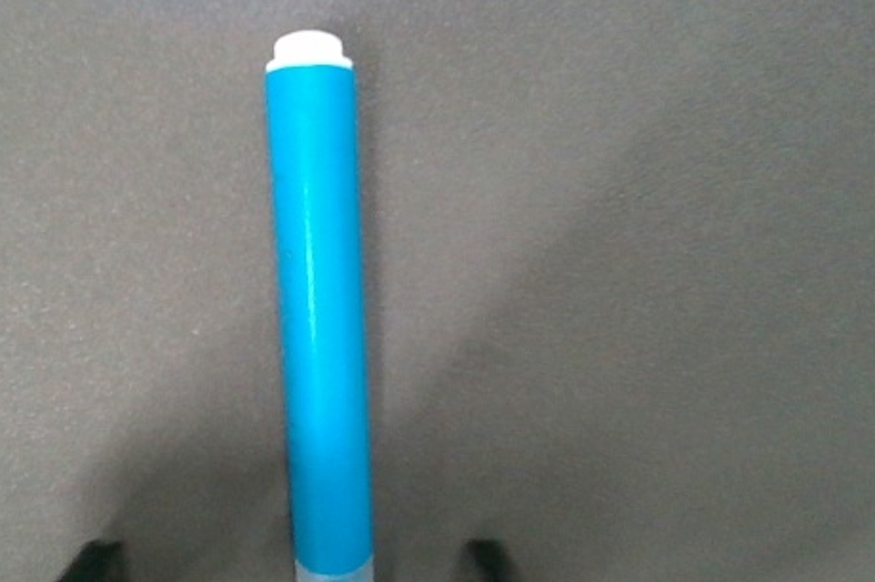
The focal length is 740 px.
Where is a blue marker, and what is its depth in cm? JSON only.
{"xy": [309, 82], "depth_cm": 12.2}
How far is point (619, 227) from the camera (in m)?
0.140
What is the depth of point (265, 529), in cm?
15.1
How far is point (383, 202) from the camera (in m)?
0.140
